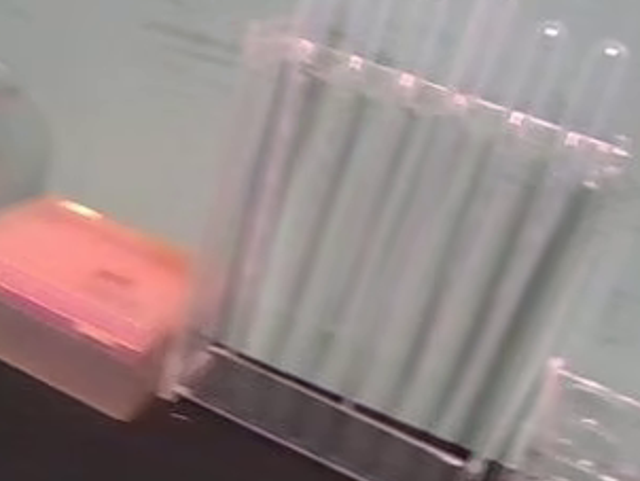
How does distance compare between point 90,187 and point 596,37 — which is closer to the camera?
point 596,37

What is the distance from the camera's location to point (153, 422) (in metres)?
0.390

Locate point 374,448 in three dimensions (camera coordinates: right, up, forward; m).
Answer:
(0.027, -0.105, 0.419)

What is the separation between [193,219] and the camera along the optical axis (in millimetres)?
454

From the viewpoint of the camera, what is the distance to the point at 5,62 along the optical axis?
1.514 ft

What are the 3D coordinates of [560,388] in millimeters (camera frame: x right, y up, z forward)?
(112, -70, 393)

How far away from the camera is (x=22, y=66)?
0.459 metres

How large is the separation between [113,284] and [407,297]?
0.146 m

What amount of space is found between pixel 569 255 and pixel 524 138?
0.201 ft

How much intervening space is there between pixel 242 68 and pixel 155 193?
0.088 m

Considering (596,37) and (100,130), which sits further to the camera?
(100,130)

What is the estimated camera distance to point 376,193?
41.2 cm

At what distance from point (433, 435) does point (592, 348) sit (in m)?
0.095

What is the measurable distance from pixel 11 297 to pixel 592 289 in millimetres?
273

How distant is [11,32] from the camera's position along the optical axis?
0.455 metres

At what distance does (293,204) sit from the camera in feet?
1.402

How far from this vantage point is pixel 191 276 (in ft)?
1.366

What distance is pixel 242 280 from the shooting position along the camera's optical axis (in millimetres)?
445

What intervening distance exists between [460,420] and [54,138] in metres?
0.272

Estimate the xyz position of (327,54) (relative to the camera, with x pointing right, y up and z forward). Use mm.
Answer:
(3, 86, 393)
